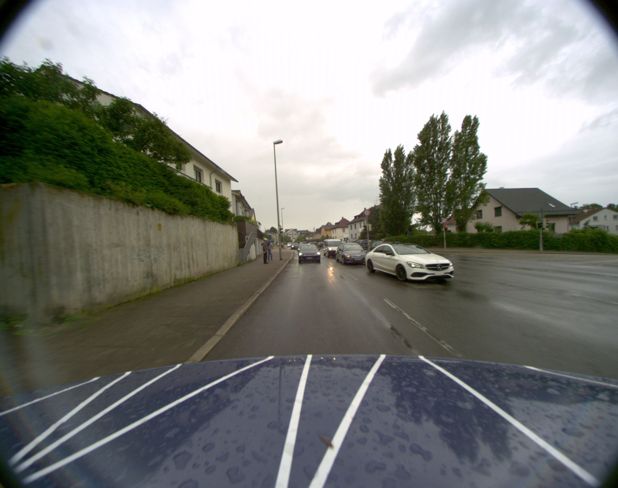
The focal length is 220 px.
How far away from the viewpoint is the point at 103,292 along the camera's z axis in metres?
5.04

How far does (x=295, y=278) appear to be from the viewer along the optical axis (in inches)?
407

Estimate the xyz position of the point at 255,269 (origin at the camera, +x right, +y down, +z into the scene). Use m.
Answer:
(-3.35, 1.43, 13.40)

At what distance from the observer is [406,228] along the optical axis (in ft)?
110

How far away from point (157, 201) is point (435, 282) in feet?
31.0

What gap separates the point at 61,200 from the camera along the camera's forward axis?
431 cm

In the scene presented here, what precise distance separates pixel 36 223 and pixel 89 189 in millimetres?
1722

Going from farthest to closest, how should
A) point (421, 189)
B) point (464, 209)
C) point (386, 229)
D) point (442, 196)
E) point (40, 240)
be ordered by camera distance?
point (386, 229) > point (421, 189) > point (442, 196) > point (464, 209) > point (40, 240)

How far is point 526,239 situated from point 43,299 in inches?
1299

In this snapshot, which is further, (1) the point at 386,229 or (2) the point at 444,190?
(1) the point at 386,229

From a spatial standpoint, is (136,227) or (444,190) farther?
(444,190)

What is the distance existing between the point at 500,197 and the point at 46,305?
43.5 metres

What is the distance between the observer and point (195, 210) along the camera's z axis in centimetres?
1031

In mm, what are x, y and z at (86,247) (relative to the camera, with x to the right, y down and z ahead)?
(-4886, 26, 4742)

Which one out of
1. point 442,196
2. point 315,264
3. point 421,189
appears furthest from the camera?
point 421,189

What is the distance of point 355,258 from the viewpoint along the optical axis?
13.9m

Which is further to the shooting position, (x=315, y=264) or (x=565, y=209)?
(x=565, y=209)

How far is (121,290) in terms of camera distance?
5.53 metres

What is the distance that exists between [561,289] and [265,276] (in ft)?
34.9

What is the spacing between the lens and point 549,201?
31.3 metres

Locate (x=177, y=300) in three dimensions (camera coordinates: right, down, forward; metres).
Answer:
(-3.92, 1.59, 6.40)

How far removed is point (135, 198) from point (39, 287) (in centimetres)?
355

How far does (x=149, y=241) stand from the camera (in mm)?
6591
